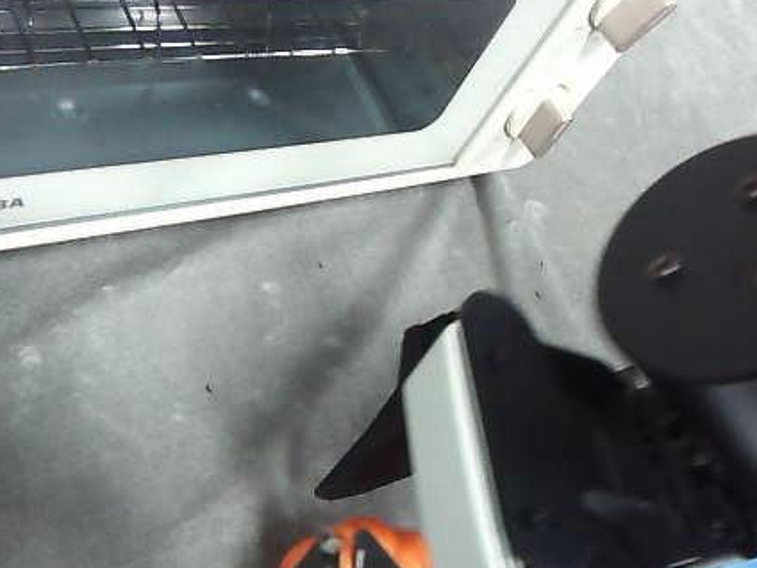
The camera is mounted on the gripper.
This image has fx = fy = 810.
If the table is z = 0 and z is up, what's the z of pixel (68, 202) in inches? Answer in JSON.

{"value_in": 1.9}

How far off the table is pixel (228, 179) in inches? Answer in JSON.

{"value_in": 1.9}

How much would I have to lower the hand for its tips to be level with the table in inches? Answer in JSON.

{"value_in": 8.9}

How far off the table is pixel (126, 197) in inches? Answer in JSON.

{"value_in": 1.8}

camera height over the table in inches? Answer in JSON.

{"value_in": 13.3}

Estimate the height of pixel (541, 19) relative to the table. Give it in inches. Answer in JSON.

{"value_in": 5.3}

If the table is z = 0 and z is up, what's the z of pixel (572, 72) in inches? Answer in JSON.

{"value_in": 3.9}

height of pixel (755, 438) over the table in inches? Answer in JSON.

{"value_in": 8.6}

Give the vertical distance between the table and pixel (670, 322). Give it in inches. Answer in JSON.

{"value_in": 8.8}

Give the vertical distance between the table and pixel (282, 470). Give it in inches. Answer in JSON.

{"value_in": 0.0}

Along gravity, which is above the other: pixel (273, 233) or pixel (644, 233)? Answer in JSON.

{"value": "pixel (644, 233)"}

